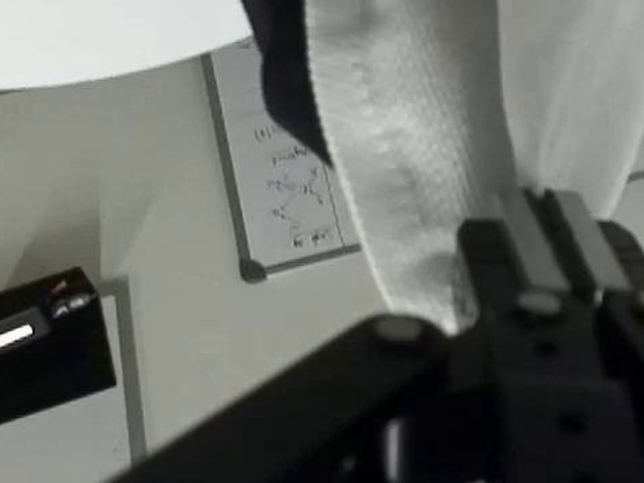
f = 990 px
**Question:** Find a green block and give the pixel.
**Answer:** Green block not found.

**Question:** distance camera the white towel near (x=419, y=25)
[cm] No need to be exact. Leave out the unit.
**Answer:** 18

